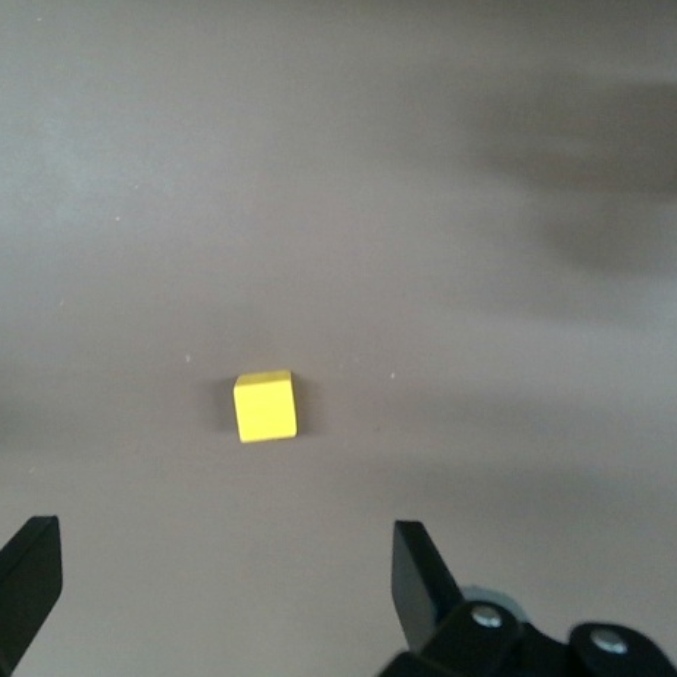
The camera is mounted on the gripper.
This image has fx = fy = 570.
What side-to-side motion aligns the claw with the yellow block at x=263, y=399? Roughly is fine.
1 cm to the right

Along the line the hand is pointing, how far ahead of the fingertips does the yellow block at x=263, y=399 lie? Roughly is fine.
Roughly 32 cm

